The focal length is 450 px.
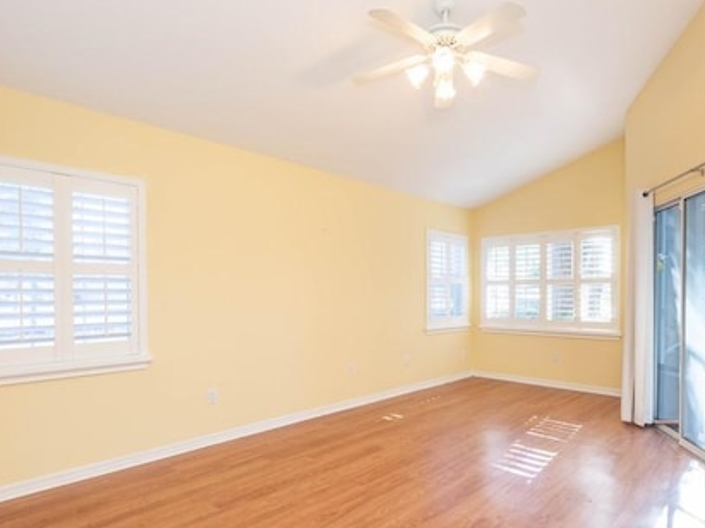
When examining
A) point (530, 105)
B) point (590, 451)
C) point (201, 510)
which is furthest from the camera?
point (530, 105)

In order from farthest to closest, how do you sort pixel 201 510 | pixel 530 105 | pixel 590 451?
pixel 530 105 > pixel 590 451 > pixel 201 510

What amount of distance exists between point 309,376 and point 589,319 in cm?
357

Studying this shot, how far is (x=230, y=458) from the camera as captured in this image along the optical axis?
141 inches

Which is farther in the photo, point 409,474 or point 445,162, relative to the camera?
point 445,162

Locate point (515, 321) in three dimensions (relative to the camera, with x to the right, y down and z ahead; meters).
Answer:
(2.36, 0.84, 6.19)

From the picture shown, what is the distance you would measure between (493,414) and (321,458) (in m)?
2.02

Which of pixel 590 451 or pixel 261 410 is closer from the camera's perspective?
pixel 590 451

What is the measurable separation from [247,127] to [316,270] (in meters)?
1.53

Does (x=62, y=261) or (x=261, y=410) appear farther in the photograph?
(x=261, y=410)

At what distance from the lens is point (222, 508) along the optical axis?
2.75m

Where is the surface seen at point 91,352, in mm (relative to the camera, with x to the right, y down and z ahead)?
(-1792, 642, 3406)

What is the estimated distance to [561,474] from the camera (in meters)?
2.92

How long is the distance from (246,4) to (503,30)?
4.67ft

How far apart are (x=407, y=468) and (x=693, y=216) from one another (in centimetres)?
305

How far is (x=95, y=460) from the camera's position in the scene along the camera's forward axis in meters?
3.36

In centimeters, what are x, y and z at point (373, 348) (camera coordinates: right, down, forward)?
(27, 103, 534)

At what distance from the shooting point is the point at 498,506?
2528 mm

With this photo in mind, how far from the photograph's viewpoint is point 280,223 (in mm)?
4540

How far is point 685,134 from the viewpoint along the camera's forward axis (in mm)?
3356

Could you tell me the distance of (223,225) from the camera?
4132 mm

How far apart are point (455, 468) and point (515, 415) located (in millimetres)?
1583

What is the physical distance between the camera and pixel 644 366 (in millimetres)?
3871
